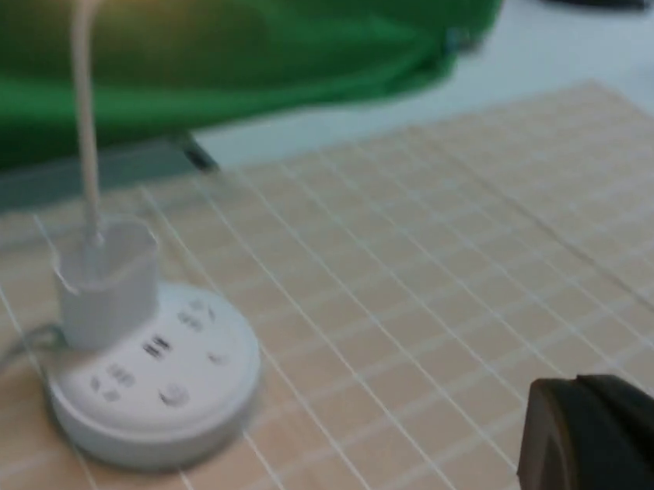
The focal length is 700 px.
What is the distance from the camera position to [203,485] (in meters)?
0.423

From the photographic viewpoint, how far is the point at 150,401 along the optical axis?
0.421 meters

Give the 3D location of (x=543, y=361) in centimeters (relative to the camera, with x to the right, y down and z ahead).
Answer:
(16.8, 9.1, 55.1)

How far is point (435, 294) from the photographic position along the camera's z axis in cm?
59.8

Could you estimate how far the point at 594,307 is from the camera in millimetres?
616

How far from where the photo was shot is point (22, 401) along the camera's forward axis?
452mm

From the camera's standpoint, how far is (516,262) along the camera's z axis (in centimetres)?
65.4

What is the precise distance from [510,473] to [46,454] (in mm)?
295

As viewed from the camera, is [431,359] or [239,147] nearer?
[431,359]

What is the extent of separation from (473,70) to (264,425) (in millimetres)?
727

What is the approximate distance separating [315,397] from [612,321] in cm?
27.8

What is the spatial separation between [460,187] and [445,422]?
0.330 meters

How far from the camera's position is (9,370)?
1.541 ft

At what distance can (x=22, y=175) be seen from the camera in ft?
2.123

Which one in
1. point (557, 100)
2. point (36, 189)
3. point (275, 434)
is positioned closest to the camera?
point (275, 434)

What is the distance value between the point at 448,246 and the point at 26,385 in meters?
0.380

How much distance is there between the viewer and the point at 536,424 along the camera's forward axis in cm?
11.0

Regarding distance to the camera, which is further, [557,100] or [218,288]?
[557,100]

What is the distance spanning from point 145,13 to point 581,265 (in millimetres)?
462

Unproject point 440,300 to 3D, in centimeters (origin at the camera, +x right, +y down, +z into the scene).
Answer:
(9.6, 4.7, 59.3)

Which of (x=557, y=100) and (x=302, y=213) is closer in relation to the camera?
(x=302, y=213)

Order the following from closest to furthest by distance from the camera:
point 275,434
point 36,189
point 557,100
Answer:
point 275,434 < point 36,189 < point 557,100

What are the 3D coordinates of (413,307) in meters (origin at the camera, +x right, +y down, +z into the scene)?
(0.071, 0.052, 0.581)
